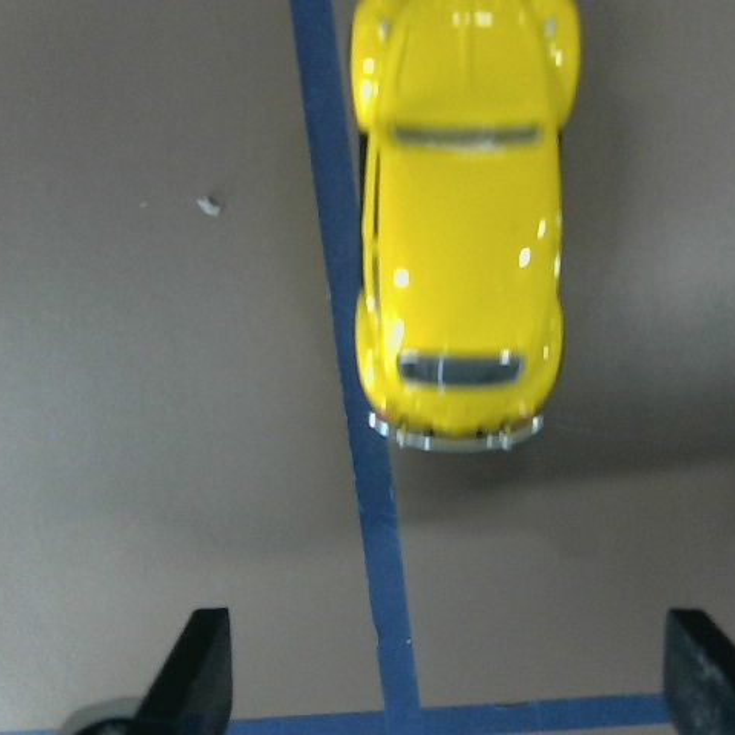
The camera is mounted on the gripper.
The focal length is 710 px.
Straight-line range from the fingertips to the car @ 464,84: 11.5 cm.
